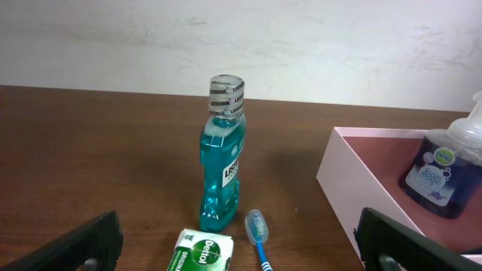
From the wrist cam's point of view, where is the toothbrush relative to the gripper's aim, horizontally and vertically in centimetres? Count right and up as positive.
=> (+1.5, -13.8)
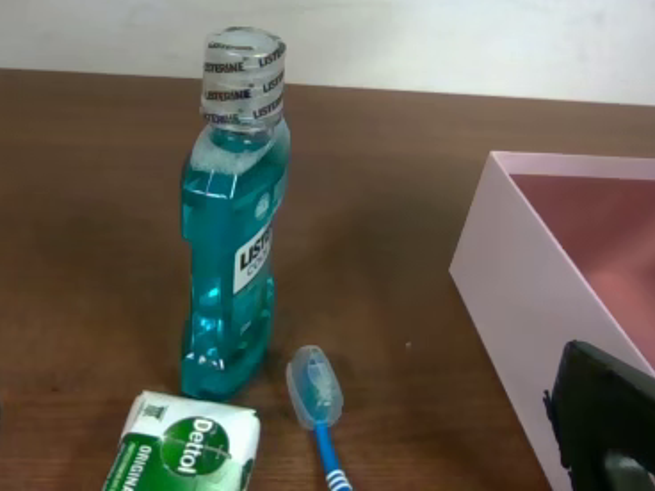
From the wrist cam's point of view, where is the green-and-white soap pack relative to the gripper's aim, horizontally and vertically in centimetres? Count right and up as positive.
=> (-3.6, -12.6)
